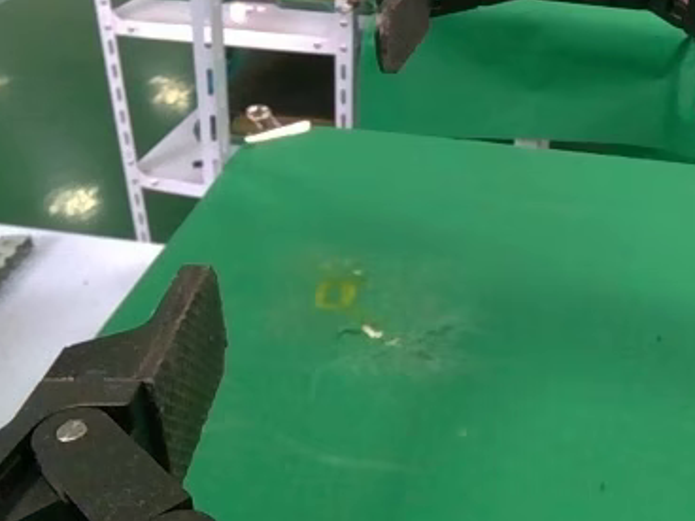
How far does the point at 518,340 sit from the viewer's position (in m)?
0.599

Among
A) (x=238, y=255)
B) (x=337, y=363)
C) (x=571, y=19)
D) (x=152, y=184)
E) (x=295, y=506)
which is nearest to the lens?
(x=295, y=506)

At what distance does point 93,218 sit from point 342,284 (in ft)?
5.578

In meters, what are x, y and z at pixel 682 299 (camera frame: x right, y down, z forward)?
(0.267, 0.031, 0.634)

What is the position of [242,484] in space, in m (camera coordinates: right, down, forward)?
(-0.061, 0.133, 0.501)

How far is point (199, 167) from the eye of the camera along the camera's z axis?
168.6cm

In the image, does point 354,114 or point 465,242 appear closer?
point 465,242

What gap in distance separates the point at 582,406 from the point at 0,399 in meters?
0.468

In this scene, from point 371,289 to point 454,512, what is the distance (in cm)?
21.1

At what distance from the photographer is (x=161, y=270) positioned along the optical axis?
66.8 centimetres

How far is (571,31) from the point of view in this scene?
1243 millimetres

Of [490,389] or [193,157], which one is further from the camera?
[193,157]

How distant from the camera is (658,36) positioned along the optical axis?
1.222 meters

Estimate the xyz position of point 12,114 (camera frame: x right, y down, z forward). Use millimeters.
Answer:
(-1050, -465, 2681)

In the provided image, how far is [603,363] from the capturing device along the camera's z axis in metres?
0.579

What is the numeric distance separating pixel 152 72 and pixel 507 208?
7.788 feet

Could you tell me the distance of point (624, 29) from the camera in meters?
1.226

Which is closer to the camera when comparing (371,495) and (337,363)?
(371,495)

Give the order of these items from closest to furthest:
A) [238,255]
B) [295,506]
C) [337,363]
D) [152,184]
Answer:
[295,506], [337,363], [238,255], [152,184]

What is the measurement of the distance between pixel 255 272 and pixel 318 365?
0.387 feet

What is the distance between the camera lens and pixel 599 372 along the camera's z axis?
22.52 inches

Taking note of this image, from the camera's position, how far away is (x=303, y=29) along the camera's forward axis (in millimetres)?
1438

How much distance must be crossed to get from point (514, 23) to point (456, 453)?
0.905m
